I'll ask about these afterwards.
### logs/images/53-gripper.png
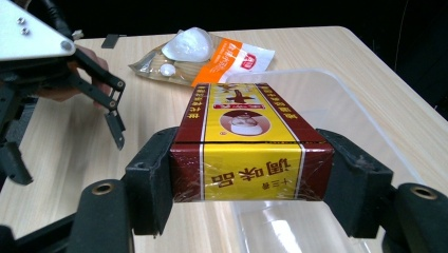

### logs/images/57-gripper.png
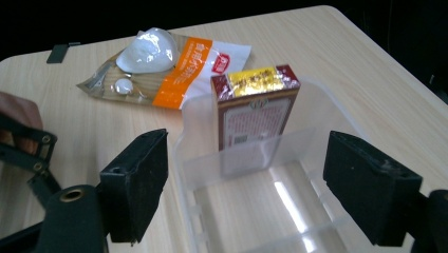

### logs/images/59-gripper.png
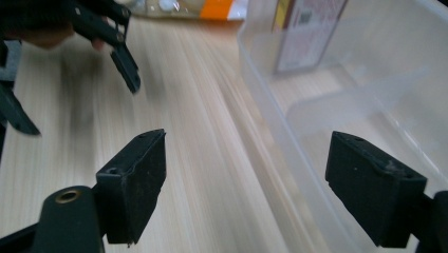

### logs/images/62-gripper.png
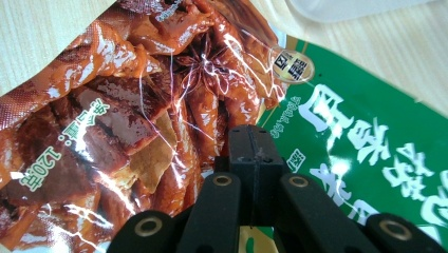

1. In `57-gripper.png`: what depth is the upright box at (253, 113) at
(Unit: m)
0.169 m or so.
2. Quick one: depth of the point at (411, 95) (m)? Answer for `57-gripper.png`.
0.325 m or so.
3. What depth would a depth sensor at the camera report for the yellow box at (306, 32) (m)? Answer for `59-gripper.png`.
Estimated at 0.216 m.
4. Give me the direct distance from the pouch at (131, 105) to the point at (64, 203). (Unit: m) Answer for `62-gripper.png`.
Estimated: 0.042 m.
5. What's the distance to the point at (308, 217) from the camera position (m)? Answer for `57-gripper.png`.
Roughly 0.226 m.
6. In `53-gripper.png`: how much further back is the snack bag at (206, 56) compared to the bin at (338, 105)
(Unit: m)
Approximately 0.131 m.
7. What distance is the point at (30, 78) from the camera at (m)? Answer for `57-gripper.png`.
It's roughly 0.333 m from the lens.
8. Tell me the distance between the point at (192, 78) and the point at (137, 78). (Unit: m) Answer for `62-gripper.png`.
It's about 0.022 m.
